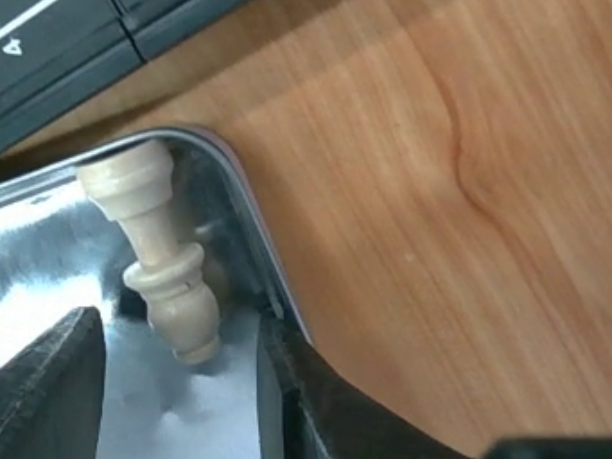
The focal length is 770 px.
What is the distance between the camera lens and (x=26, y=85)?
118 millimetres

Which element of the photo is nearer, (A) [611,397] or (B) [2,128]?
(B) [2,128]

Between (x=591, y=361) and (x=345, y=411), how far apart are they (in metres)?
0.070

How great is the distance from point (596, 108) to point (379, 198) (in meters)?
0.038

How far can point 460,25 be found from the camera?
130 mm

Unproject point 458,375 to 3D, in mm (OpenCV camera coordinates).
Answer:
(29, 28, 152)

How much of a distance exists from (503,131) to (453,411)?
2.19 inches

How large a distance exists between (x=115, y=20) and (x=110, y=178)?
0.027 m

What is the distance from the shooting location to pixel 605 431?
15.2 centimetres

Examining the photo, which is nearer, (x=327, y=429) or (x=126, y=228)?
(x=327, y=429)

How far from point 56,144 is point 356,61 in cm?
5.9

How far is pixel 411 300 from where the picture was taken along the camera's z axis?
148mm

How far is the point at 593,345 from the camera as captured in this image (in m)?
0.146

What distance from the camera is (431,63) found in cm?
13.3

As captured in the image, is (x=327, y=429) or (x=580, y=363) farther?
(x=580, y=363)

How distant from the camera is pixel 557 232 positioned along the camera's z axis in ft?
0.459

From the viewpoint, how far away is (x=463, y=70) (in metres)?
0.133

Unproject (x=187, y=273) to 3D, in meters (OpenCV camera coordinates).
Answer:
(-0.021, 0.008, 0.137)

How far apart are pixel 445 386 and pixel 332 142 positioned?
53mm

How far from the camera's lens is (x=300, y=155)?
0.140m

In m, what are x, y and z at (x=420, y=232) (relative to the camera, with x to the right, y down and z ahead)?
(0.020, 0.001, 0.143)

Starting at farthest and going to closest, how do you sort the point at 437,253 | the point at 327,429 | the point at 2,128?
the point at 437,253, the point at 2,128, the point at 327,429

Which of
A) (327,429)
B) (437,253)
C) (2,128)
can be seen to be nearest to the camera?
(327,429)
